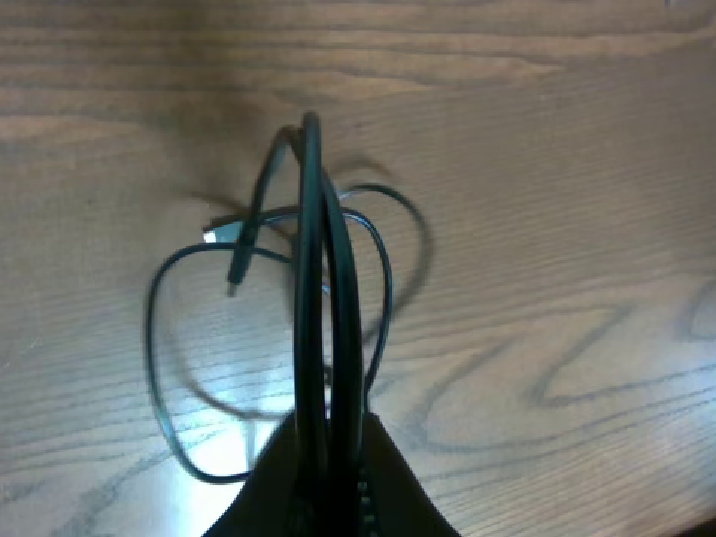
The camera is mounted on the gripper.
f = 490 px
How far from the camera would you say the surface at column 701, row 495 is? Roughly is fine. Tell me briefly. 404 mm.
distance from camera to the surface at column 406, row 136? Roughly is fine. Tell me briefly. Somewhere near 318 mm.
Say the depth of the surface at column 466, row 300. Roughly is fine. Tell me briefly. Its depth is about 334 mm.
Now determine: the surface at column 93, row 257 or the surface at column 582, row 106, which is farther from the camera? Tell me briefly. The surface at column 582, row 106 sits farther back.
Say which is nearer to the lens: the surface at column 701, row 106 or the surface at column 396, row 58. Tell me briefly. That's the surface at column 396, row 58.
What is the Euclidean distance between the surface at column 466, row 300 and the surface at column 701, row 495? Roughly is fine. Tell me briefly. Looks like 271 mm.
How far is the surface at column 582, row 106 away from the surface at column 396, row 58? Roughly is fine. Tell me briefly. Roughly 145 mm.
